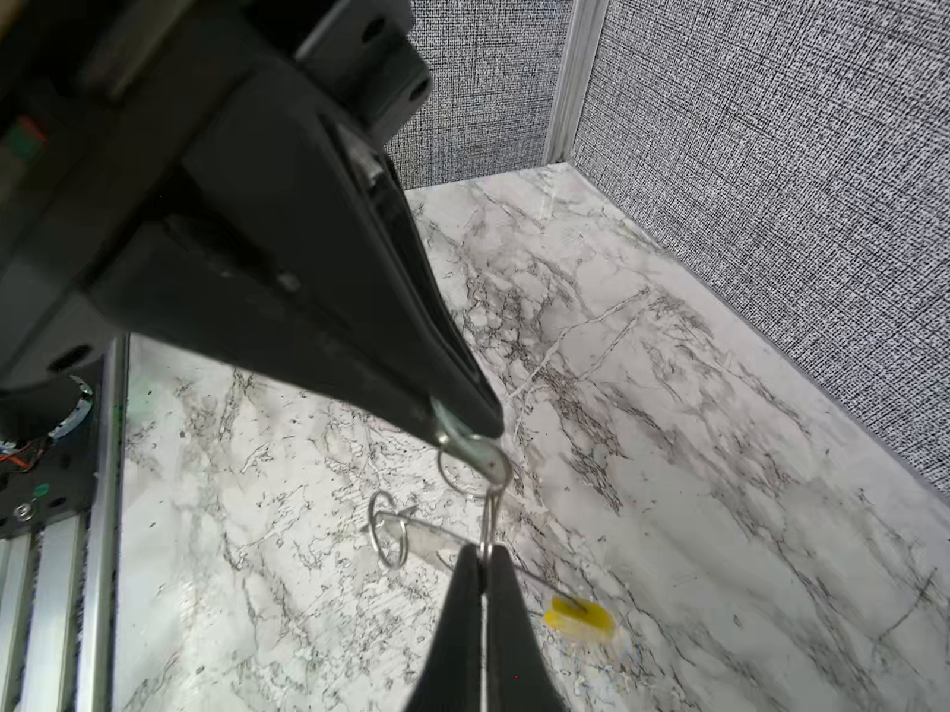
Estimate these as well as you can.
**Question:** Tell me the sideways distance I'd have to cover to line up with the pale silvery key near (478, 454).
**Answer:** left by 1mm

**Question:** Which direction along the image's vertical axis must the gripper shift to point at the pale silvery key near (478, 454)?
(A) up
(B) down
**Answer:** A

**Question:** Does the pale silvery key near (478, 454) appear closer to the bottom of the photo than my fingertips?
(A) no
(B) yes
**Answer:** A

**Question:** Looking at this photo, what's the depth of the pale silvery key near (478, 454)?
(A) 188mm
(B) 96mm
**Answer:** B

